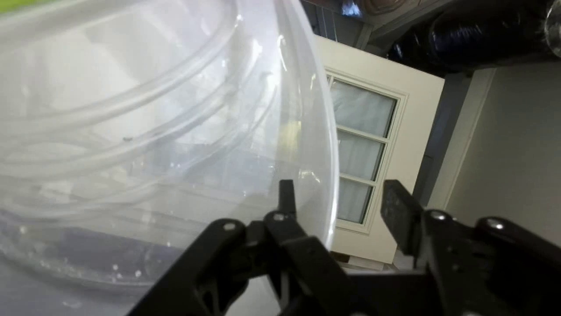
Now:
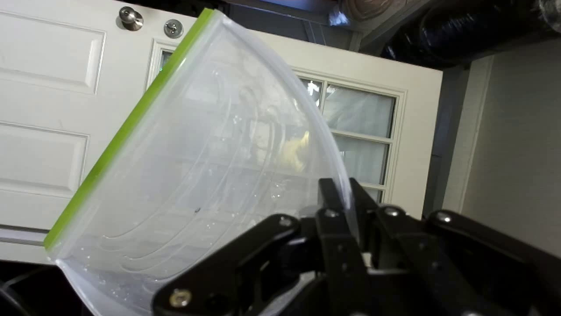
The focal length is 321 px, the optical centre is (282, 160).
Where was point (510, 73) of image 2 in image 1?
[509, 86]
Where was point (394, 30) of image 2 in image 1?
[404, 28]
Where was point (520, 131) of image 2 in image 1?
[509, 144]
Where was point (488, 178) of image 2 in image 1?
[473, 184]
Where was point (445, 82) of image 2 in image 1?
[446, 88]
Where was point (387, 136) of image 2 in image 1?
[384, 135]
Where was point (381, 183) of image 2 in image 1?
[372, 179]
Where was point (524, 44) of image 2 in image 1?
[525, 62]
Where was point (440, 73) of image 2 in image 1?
[442, 80]
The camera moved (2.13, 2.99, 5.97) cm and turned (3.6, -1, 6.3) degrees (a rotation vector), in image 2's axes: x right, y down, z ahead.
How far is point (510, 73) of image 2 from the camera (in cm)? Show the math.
Match in image 1: (509, 86)
Lens distortion: small
Corrected for the turn = (509, 86) rotated by (-3.6, 1, -6.3) degrees = (506, 82)
Disparity in y = 82 − 73 = 9 px, too small to triangulate
Estimated depth ≈ 156.7 cm
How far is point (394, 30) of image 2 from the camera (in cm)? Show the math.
Match in image 1: (404, 28)
Lens distortion: small
Corrected for the turn = (404, 28) rotated by (-3.6, 1, -6.3) degrees = (393, 38)
Disparity in y = 38 − 30 = 8 px, too small to triangulate
Estimated depth ≈ 217.2 cm
